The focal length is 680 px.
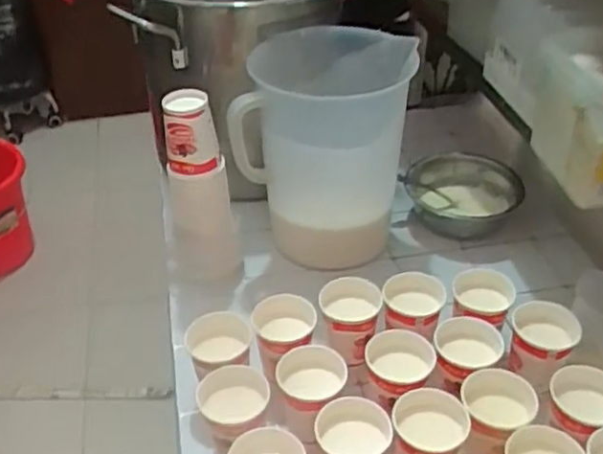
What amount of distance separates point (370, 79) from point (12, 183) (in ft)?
4.459

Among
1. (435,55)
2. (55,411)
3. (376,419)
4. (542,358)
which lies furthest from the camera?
(55,411)

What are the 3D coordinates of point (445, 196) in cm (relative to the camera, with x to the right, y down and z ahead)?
(21.7, -4.5, 102.4)

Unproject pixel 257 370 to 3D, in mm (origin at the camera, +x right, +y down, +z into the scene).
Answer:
(-44, 144, 681)

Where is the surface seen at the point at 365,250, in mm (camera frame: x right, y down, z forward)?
(84, 31, 897)

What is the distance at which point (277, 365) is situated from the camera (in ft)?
2.250

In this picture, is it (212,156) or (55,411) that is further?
(55,411)

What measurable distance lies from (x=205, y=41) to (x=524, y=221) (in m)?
0.500

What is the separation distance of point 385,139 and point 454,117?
555 mm

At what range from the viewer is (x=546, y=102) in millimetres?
746

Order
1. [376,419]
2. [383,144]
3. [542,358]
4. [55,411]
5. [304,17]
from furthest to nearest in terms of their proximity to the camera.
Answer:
[55,411] > [304,17] > [383,144] > [542,358] > [376,419]

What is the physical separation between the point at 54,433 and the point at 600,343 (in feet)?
4.487

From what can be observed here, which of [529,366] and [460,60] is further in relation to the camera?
[460,60]

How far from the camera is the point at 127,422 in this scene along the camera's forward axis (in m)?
1.653

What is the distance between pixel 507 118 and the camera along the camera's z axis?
1.306 metres

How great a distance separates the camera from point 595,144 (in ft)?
2.023

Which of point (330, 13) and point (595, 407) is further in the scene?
point (330, 13)

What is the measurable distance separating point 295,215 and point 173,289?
0.184m

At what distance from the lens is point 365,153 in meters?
0.784

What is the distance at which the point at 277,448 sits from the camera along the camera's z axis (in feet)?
1.998

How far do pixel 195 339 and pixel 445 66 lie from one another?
0.857 metres

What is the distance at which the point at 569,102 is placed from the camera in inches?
26.32

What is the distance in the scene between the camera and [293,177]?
832mm
